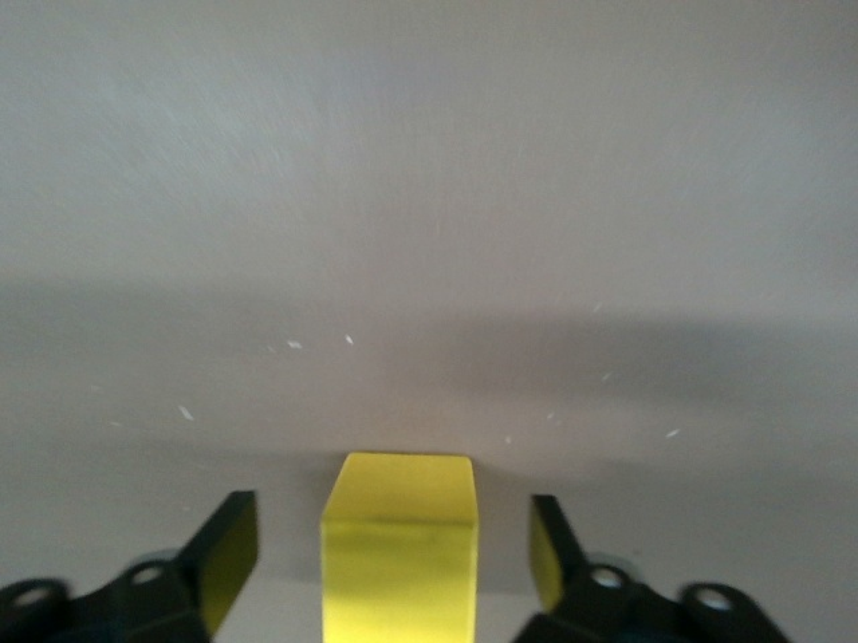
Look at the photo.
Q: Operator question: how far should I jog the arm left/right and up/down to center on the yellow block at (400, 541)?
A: Move 0.0 in to the right and 0.2 in down.
